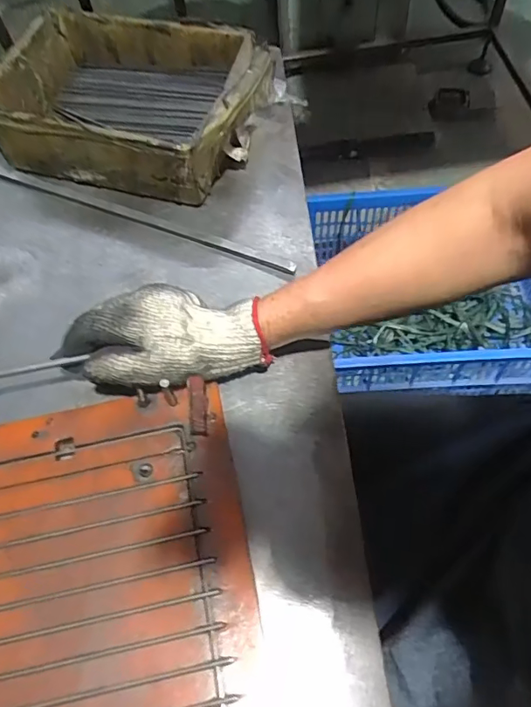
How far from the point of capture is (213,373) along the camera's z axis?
0.386 metres

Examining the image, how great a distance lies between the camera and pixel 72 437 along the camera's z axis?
1.277 feet

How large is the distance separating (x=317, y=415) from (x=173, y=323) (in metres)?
0.135

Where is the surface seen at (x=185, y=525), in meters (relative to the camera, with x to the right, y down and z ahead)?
(-0.056, 0.121, 0.351)

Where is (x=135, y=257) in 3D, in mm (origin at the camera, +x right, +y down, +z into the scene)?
(-124, -91, 482)

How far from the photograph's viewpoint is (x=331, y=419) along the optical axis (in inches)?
15.80

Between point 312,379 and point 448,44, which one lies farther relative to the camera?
point 448,44

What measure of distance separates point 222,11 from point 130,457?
2.504m

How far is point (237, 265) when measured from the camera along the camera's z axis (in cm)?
47.2

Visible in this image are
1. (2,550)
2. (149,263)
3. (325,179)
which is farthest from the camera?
(325,179)

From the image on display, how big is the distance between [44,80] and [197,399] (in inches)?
17.73

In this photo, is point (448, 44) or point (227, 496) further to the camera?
point (448, 44)

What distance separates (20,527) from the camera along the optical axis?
355 mm

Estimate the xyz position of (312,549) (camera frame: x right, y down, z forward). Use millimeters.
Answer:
(33, 141, 357)

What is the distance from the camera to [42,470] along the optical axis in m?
0.374

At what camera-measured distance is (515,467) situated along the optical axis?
0.425m

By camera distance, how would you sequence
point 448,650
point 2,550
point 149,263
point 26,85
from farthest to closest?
point 26,85
point 149,263
point 448,650
point 2,550

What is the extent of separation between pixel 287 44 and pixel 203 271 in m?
1.524

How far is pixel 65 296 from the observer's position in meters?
0.466

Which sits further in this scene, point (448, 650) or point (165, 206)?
point (165, 206)

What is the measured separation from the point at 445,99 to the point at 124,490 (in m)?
1.649

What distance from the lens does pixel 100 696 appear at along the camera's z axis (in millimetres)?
304

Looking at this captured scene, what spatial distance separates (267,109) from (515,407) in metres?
0.407
